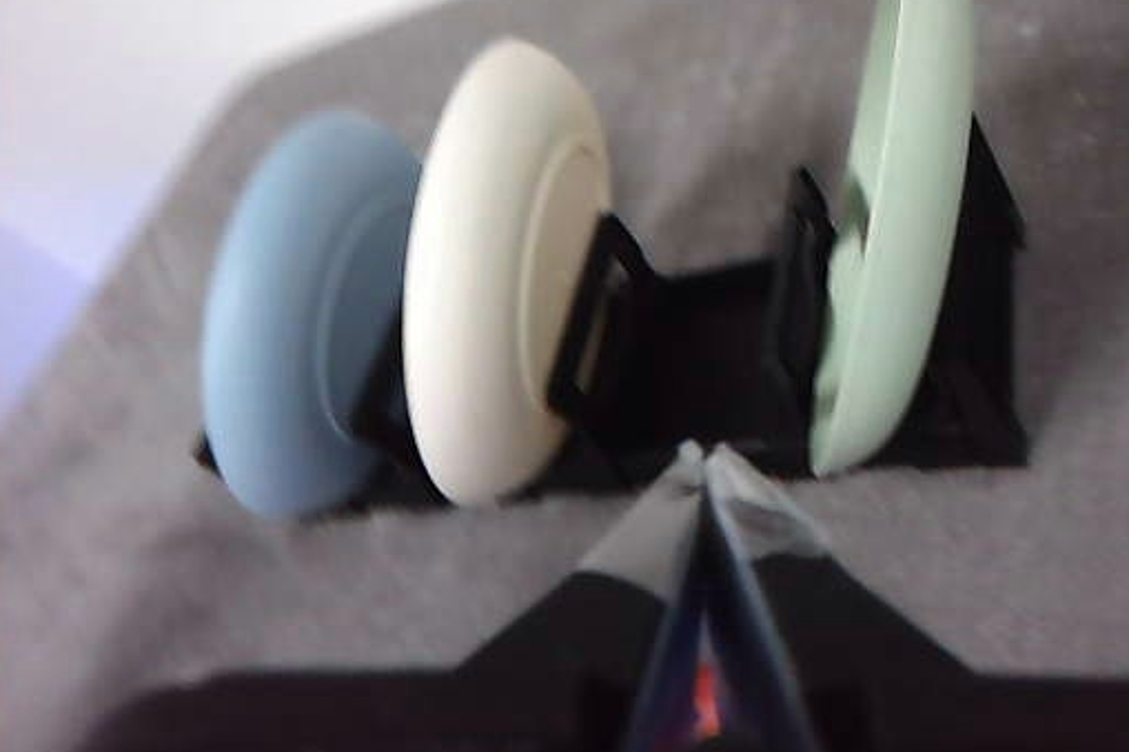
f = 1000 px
1. Please, the length of the blue plate at column 307, row 278? Roughly is fine.
7 inches.
2. What distance separates the blue plate at column 307, row 278 from the camera? Roughly is fine.
17 inches.
